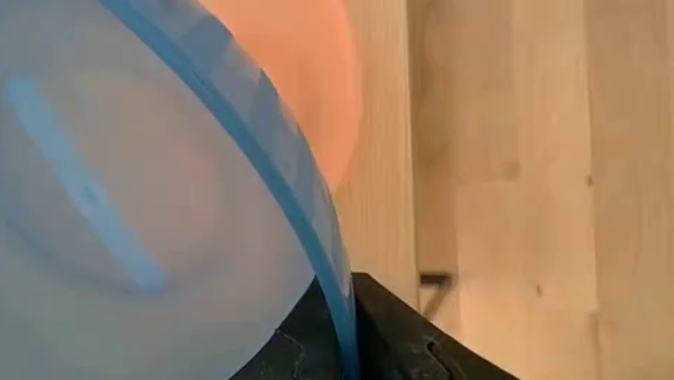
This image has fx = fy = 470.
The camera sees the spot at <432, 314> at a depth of 37.3 centimeters.
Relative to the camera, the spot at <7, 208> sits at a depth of 13.6 centimeters.
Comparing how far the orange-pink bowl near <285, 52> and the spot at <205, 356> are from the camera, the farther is the orange-pink bowl near <285, 52>.
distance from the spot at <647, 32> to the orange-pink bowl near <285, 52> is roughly 25.2 centimeters
